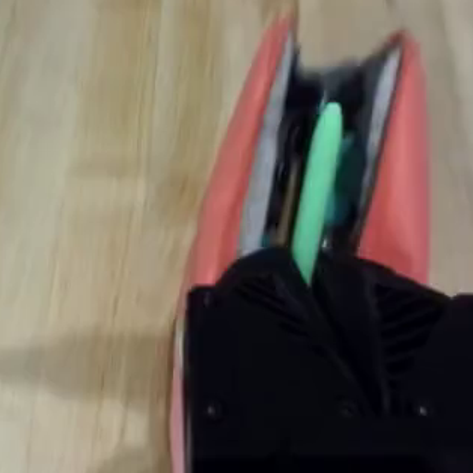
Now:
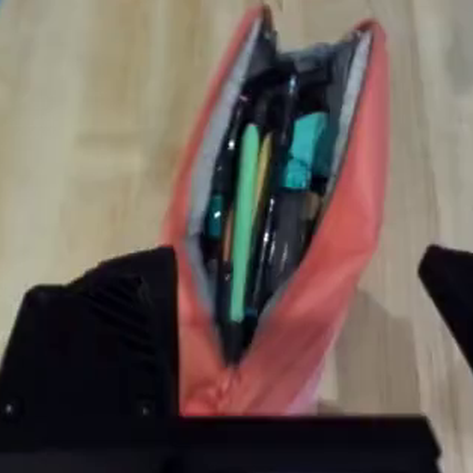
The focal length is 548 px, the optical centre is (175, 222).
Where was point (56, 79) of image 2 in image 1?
[50, 100]
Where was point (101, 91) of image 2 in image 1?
[100, 113]
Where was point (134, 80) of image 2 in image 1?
[137, 101]
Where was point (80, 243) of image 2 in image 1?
[74, 285]
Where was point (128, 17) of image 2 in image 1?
[130, 33]
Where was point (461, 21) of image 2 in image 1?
out of view
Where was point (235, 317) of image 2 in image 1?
hidden
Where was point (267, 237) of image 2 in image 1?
hidden
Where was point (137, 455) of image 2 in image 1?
on the gripper
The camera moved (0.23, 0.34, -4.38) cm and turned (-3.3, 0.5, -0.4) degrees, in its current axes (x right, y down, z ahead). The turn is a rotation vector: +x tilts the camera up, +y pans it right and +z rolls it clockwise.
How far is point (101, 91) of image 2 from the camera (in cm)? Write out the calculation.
Match in image 1: (100, 113)
Lens distortion: small
Without the rotation = (100, 113) rotated by (3.3, -0.5, 0.4) degrees = (95, 79)
Disparity in y = 79 - 91 = -12 px
Pixels from centre = 79 - 222 = -143 px
Depth = (focal length * move down - pixels from centre * move ahead) / disparity = (548 * 0.34 - (-143) * (-4.38)) / (-12) = (186.32 - 626.34) / (-12) = -440.02 / (-12) = 36.7 cm
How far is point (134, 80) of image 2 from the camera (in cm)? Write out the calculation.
Match in image 1: (137, 101)
Lens distortion: small
Without the rotation = (137, 101) rotated by (3.3, -0.5, 0.4) degrees = (133, 67)
Disparity in y = 67 - 80 = -13 px
Pixels from centre = 67 - 222 = -155 px
Depth = (focal length * move down - pixels from centre * move ahead) / disparity = (548 * 0.34 - (-155) * (-4.38)) / (-13) = (186.32 - 678.9) / (-13) = -492.58 / (-13) = 37.9 cm
